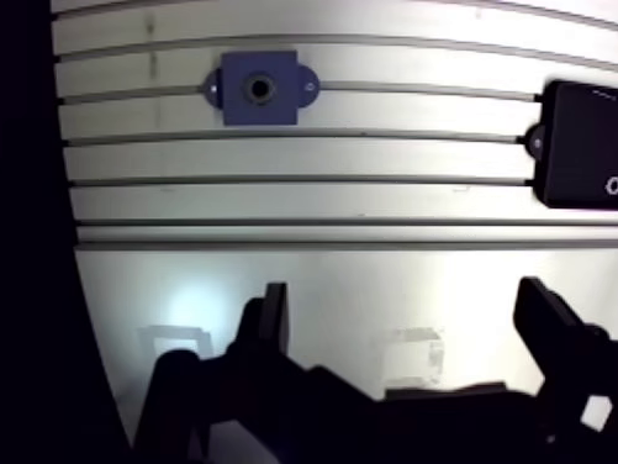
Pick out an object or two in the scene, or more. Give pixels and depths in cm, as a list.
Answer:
- black tray [577,141]: 48.3 cm
- bearing [614,186]: 50.2 cm
- blue housing [260,88]: 45.4 cm

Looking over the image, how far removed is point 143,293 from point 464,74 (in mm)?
448

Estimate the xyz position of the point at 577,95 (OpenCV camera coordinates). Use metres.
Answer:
(0.307, -0.157, 0.463)

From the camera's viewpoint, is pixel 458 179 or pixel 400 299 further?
pixel 400 299

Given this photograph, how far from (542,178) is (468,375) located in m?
0.284

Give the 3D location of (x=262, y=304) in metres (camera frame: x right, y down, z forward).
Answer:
(-0.015, 0.023, 0.150)

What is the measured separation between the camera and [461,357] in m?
0.590

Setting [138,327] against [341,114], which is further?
[138,327]

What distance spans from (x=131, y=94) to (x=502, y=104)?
1.336 ft

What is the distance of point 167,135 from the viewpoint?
0.497m

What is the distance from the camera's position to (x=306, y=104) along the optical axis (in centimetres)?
46.9

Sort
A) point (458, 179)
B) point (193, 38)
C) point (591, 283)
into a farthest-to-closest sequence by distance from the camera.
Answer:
point (591, 283) > point (458, 179) > point (193, 38)

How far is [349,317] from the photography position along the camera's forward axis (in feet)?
1.853

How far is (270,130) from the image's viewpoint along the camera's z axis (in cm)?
49.4

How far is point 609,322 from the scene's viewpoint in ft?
1.889

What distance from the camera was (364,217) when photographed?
529 mm

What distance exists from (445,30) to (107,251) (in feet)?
1.496

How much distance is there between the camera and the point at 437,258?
535 millimetres
